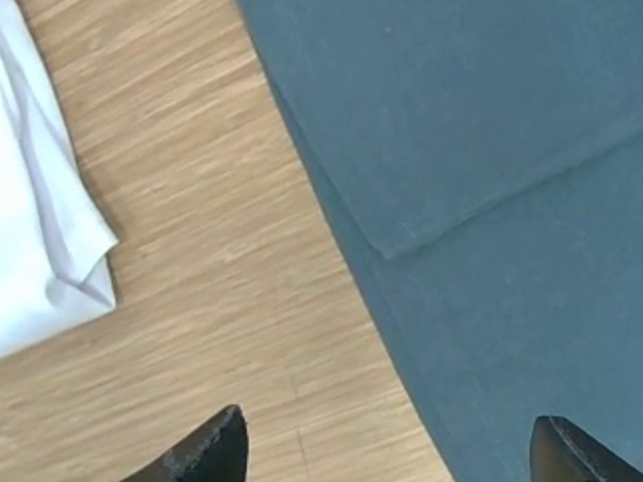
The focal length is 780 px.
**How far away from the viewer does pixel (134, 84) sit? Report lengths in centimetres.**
37.6 cm

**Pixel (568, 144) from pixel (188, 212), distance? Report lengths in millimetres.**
171 mm

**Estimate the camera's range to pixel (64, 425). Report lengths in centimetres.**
39.8 cm

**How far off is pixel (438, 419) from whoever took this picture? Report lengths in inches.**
12.7 in

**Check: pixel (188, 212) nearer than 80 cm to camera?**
Yes

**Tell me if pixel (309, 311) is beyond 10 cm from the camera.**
Yes

